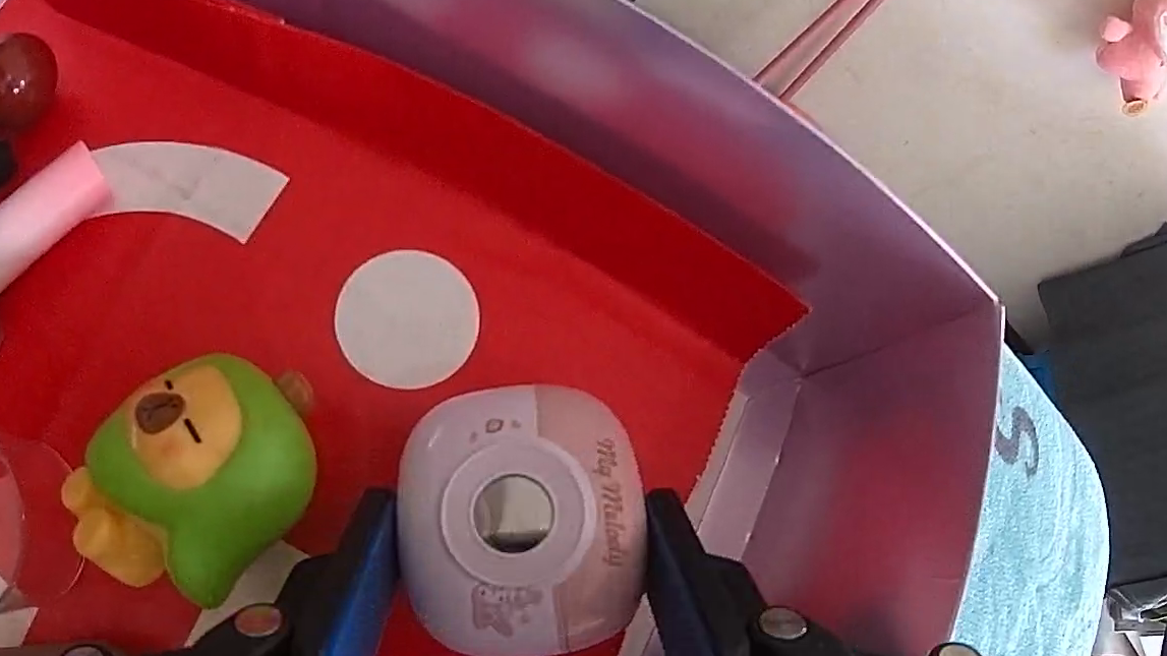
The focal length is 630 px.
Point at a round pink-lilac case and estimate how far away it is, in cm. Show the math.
Position in the image: (521, 521)
Edge pixels: (399, 527), (644, 517)
Span in the image = sqrt((644 - 399)**2 + (527 - 517)**2) = 245 px
Real span ~ 4.2 cm
Distance from the camera = focal length * real span / span in the image = 630 * 4.2 / 245 = 10.8 cm
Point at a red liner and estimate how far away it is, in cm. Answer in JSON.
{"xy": [597, 210], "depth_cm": 13.1}
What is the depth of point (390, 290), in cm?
13.6
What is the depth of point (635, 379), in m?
0.141
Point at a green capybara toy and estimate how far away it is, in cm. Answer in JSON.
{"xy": [195, 466], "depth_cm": 8.7}
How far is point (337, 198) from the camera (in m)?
0.139
